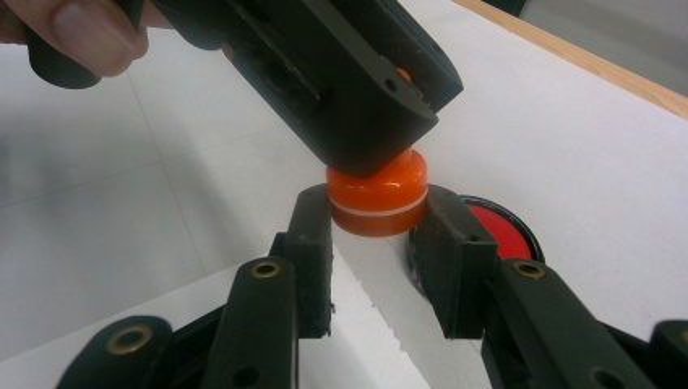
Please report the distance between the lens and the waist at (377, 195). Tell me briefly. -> Depth: 2.8 inches.
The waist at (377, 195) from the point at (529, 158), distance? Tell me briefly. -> It comes to 8.5 inches.
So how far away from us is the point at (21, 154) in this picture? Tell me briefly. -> 8.5 inches.
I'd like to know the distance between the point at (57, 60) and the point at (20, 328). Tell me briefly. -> Roughly 4.4 inches in a straight line.
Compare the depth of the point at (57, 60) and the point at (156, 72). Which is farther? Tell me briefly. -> I'd go with the point at (156, 72).
